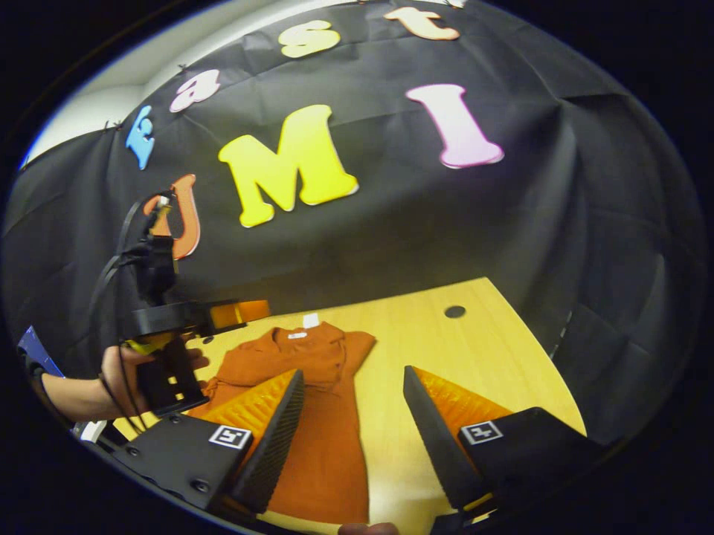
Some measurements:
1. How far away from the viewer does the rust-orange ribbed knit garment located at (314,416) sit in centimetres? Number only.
34.8
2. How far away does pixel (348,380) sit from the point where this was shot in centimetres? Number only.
41.7
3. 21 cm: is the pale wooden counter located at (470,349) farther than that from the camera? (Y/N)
Y.
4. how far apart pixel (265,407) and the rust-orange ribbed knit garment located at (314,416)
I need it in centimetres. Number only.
34.1
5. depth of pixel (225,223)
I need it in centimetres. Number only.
65.3
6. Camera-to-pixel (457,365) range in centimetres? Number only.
38.4
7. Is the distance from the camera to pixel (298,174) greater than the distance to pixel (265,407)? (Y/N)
Y.
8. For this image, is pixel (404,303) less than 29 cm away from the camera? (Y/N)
N.
